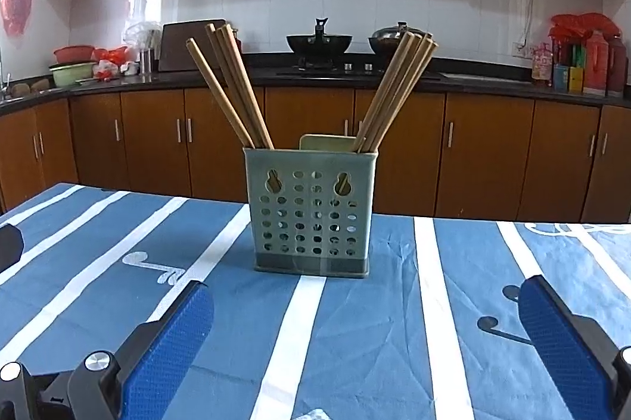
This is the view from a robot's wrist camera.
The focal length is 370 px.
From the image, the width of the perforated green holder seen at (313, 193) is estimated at 12.8 cm.
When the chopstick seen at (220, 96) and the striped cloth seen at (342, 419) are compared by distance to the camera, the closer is the striped cloth.
